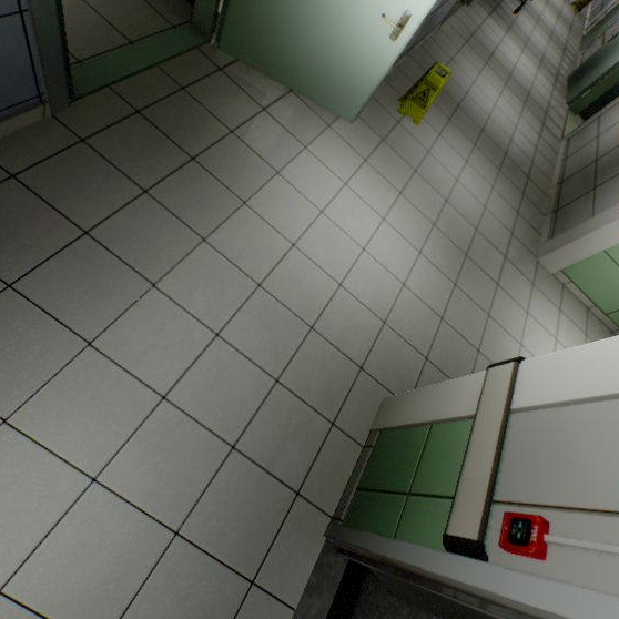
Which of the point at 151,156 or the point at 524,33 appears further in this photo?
the point at 524,33

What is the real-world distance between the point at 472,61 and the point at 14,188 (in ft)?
22.5

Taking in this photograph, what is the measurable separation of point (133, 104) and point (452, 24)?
20.2ft

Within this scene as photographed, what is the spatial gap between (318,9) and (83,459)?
11.8ft

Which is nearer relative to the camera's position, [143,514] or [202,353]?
[143,514]

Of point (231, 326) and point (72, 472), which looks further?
point (231, 326)

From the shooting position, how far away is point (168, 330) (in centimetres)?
221

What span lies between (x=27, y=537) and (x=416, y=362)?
2.66m

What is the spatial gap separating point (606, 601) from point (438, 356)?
2292mm

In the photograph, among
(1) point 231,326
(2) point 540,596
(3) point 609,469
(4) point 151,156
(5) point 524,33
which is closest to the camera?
(2) point 540,596

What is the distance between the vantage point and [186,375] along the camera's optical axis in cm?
215

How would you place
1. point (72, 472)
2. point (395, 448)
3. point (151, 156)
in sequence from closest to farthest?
point (72, 472)
point (395, 448)
point (151, 156)

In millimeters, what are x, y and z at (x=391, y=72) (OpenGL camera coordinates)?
(1056, 3051, -4634)

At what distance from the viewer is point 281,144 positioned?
3250 mm

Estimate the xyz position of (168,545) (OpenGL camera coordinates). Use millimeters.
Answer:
(-724, -1210, -1806)

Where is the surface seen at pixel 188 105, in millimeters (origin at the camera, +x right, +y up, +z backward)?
(-982, 1645, -2935)

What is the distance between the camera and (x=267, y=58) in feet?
10.9

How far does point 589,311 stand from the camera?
4.71 meters

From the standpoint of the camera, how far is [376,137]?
13.0 feet

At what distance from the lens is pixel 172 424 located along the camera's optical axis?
79.6 inches

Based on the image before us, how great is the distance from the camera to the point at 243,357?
235 centimetres

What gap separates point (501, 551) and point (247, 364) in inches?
64.5

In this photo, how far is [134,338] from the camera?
2.10 m
